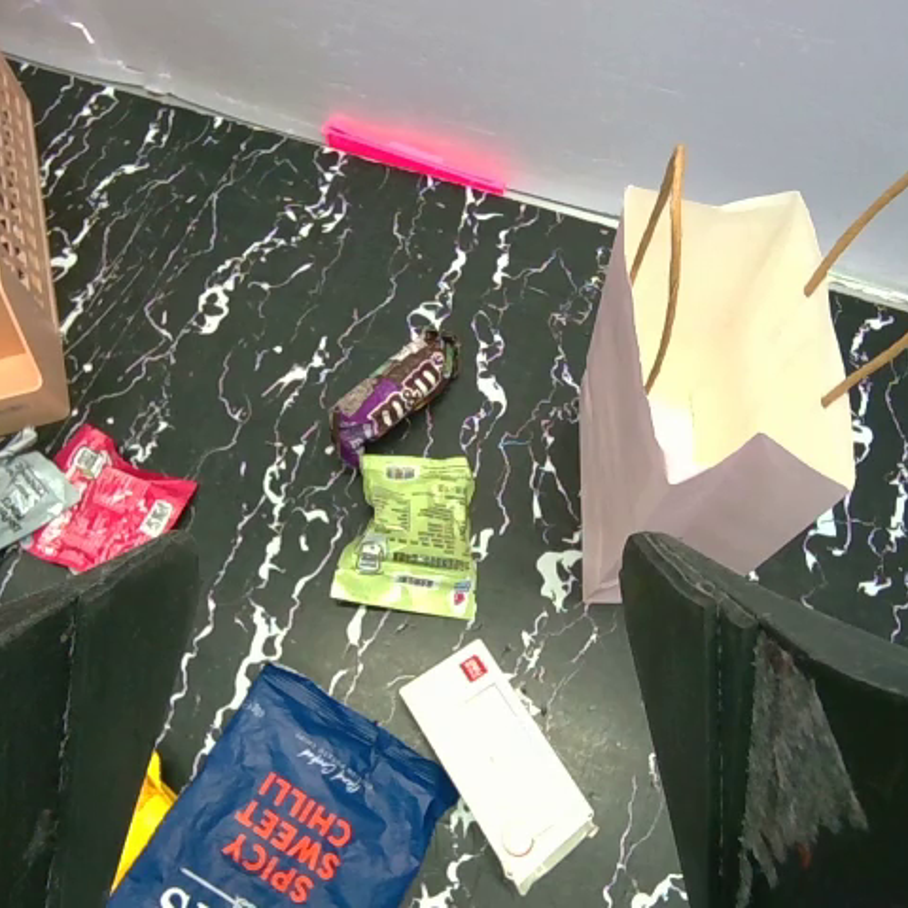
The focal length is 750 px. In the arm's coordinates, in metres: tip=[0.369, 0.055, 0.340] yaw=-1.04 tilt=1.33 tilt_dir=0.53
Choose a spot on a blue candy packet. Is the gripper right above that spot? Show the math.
Blue candy packet: at (313, 808)
Where the gripper would land: (426, 719)
Error right in the image ≈ -0.061 m
Error up in the image ≈ -0.044 m
Image right, in the arm's axes = (cos(yaw), sin(yaw)) = (cos(-1.04), sin(-1.04)) = (0.506, -0.862)
Image up, in the arm's axes = (-sin(yaw), cos(yaw)) = (0.862, 0.506)
Move = error right × image right + error up × image up = -0.061 × (0.506, -0.862) + (-0.044) × (0.862, 0.506) = (-0.069, 0.030) m
Goal = tip + move = (0.369, 0.055) + (-0.069, 0.030) = (0.300, 0.085) m
Length of the move = √((-0.069)² + 0.030²) = 0.075 m
Lined up (within 0.02 m)? 0.075 ≥ 0.02, so no
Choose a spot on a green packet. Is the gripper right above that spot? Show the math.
Green packet: at (409, 562)
Where the gripper would land: (426, 719)
Error right in the image ≈ -0.010 m
Error up in the image ≈ 0.095 m
Image right, in the arm's axes = (cos(yaw), sin(yaw)) = (cos(-1.04), sin(-1.04)) = (0.506, -0.862)
Image up, in the arm's axes = (-sin(yaw), cos(yaw)) = (0.862, 0.506)
Move = error right × image right + error up × image up = -0.010 × (0.506, -0.862) + 0.095 × (0.862, 0.506) = (0.077, 0.057) m
Goal = tip + move = (0.369, 0.055) + (0.077, 0.057) = (0.446, 0.112) m
Length of the move = √(0.077² + 0.057²) = 0.096 m
Lined up (within 0.02 m)? 0.096 ≥ 0.02, so no
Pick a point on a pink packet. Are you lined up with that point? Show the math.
Pink packet: at (129, 506)
Where the gripper would land: (426, 719)
Error right in the image ≈ -0.191 m
Error up in the image ≈ 0.134 m
Image right, in the arm's axes = (cos(yaw), sin(yaw)) = (cos(-1.04), sin(-1.04)) = (0.506, -0.862)
Image up, in the arm's axes = (-sin(yaw), cos(yaw)) = (0.862, 0.506)
Move = error right × image right + error up × image up = -0.191 × (0.506, -0.862) + 0.134 × (0.862, 0.506) = (0.019, 0.232) m
Goal = tip + move = (0.369, 0.055) + (0.019, 0.232) = (0.388, 0.287) m
Length of the move = √(0.019² + 0.232²) = 0.233 m
Lined up (within 0.02 m)? 0.233 ≥ 0.02, so no
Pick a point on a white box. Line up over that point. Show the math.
White box: at (528, 804)
Where the gripper would land: (426, 719)
Error right in the image ≈ 0.054 m
Error up in the image ≈ -0.044 m
Image right, in the arm's axes = (cos(yaw), sin(yaw)) = (cos(-1.04), sin(-1.04)) = (0.506, -0.862)
Image up, in the arm's axes = (-sin(yaw), cos(yaw)) = (0.862, 0.506)
Move = error right × image right + error up × image up = 0.054 × (0.506, -0.862) + (-0.044) × (0.862, 0.506) = (-0.011, -0.069) m
Goal = tip + move = (0.369, 0.055) + (-0.011, -0.069) = (0.358, -0.014) m
Length of the move = √((-0.011)² + (-0.069)²) = 0.070 m
Lined up before moving (within 0.02 m)? 0.070 ≥ 0.02, so no
